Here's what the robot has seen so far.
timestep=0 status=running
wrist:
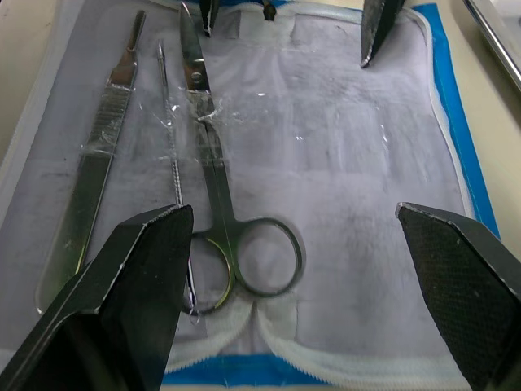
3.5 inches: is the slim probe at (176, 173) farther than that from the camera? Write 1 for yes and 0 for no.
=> 1
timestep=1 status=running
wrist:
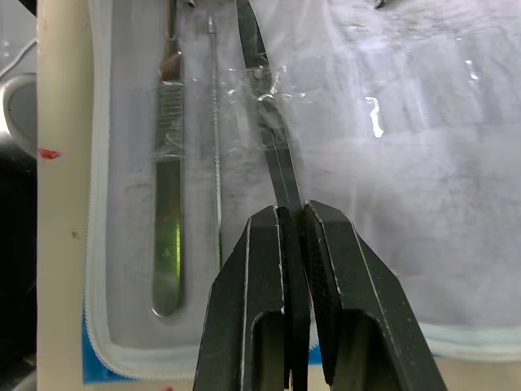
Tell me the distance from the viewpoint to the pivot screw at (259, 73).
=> around 4.9 inches
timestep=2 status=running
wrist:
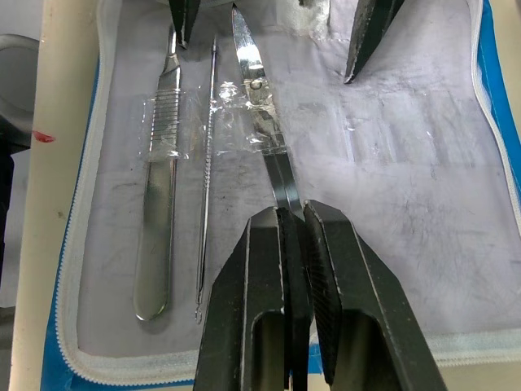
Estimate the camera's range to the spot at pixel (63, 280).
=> around 4.2 inches
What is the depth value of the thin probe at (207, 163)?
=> around 4.7 inches
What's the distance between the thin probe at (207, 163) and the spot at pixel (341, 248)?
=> around 2.6 inches
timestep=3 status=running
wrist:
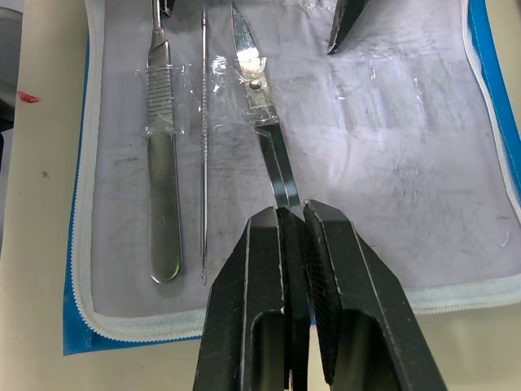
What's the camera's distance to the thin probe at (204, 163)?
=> around 4.8 inches
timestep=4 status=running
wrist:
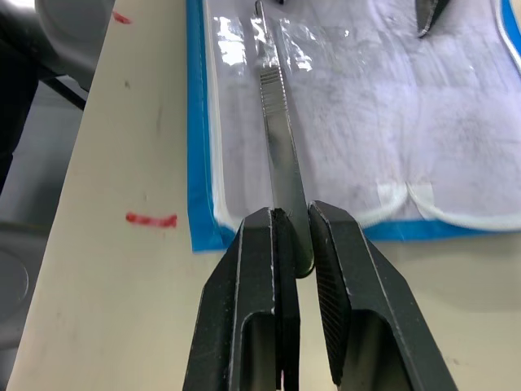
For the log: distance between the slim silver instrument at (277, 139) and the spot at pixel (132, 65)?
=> around 3.4 inches
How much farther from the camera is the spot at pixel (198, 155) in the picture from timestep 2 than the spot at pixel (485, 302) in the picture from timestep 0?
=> 2.3 inches
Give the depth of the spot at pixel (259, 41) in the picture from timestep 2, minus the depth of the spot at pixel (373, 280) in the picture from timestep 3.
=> 2.9 inches
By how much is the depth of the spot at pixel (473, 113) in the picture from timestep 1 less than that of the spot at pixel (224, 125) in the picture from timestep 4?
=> 1.0 inches
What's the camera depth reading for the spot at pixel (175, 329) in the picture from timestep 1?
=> around 4.3 inches
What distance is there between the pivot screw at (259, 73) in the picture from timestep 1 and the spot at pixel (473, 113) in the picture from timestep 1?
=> around 3.2 inches
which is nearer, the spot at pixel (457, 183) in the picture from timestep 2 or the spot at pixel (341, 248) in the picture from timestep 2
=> the spot at pixel (341, 248) in the picture from timestep 2
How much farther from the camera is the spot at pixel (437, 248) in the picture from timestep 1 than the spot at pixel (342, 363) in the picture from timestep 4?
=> 1.7 inches
